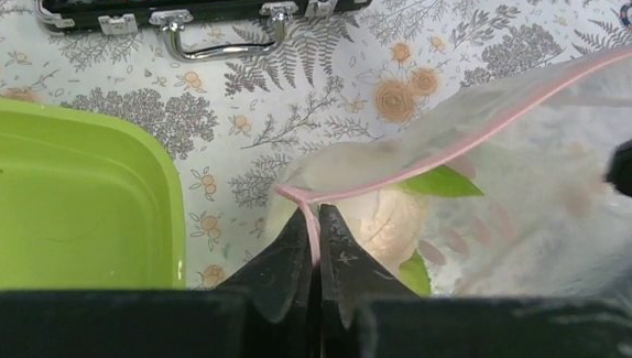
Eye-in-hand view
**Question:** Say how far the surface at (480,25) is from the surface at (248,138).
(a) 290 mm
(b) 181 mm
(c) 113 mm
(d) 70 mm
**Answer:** a

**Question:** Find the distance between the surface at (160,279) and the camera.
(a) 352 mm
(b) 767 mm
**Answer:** a

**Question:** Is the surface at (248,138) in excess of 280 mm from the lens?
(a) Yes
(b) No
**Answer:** a

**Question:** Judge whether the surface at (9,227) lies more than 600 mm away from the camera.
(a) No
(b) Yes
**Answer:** a

